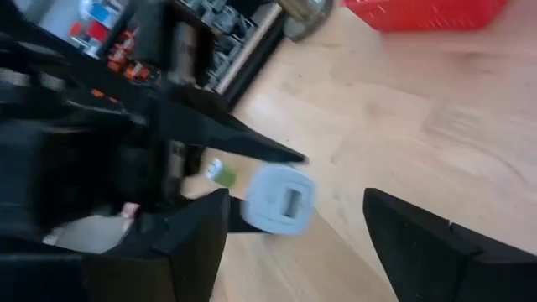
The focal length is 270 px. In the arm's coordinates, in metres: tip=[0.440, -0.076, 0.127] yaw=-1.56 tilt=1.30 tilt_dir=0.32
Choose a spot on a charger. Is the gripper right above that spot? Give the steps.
Charger: pixel (282, 200)
Going straight down, the gripper lands at: (435, 278)
Offset right in the picture ~ -0.010 m
Offset up in the picture ~ 0.005 m
Picture right, in the arm's axes = (cos(yaw), sin(yaw)) = (cos(-1.56), sin(-1.56)) = (0.011, -1.000)
Picture up, in the arm's axes = (-sin(yaw), cos(yaw)) = (1.000, 0.011)
Move = offset right * picture right + offset up * picture up = -0.010 * (0.011, -1.000) + 0.005 * (1.000, 0.011) = (0.005, 0.010) m
Target = tip + move = (0.440, -0.076) + (0.005, 0.010) = (0.445, -0.066) m
Length of the move = sqrt(0.005**2 + 0.010**2) = 0.011 m
Lined up (within 0.02 m)? 0.011 < 0.02, so yes
